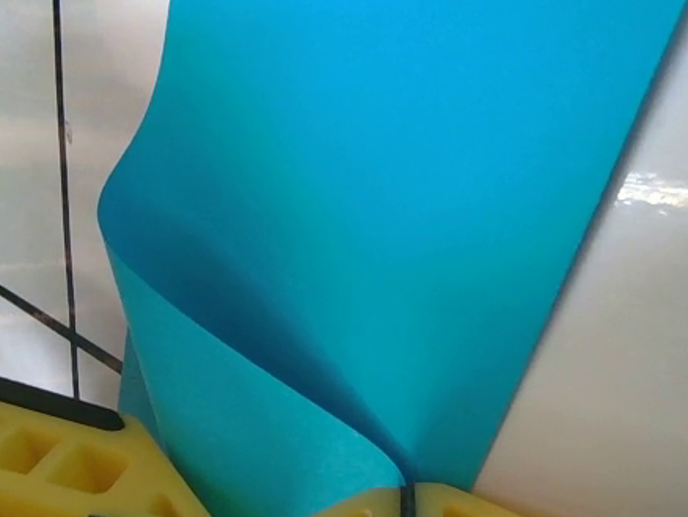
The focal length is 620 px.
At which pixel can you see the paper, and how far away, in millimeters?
(412,145), 83 millimeters

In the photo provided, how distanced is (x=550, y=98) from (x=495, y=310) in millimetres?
27

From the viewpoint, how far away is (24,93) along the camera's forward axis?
180mm

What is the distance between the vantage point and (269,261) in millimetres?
106

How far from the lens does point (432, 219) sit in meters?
0.082

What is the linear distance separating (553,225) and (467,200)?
1.2 cm

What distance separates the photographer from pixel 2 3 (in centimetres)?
18.2

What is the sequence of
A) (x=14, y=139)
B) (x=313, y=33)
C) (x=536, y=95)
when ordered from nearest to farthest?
(x=536, y=95) → (x=313, y=33) → (x=14, y=139)

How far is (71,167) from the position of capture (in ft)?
0.541

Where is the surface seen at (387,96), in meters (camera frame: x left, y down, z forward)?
(-0.006, -0.022, 0.085)

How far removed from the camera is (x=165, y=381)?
0.394 ft

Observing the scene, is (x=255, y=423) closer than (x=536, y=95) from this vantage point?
No

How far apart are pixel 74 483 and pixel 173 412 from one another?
2.0 cm

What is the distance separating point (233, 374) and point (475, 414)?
1.82 inches

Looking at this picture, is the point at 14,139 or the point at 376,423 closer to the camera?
the point at 376,423

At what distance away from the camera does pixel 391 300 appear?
0.089 m

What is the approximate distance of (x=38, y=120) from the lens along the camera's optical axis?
0.576ft

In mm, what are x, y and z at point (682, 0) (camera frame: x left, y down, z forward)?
(-34, -26, 60)
